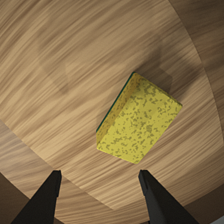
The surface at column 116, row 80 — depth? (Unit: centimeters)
About 17.5 cm from the camera.
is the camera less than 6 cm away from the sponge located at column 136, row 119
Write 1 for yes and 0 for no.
0
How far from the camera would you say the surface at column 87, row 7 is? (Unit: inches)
About 5.4 in.
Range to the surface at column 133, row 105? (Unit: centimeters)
It's about 14.8 cm away.
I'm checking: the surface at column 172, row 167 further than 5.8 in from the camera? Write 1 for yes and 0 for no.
1
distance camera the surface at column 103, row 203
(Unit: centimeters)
Roughly 27.7 cm from the viewpoint.
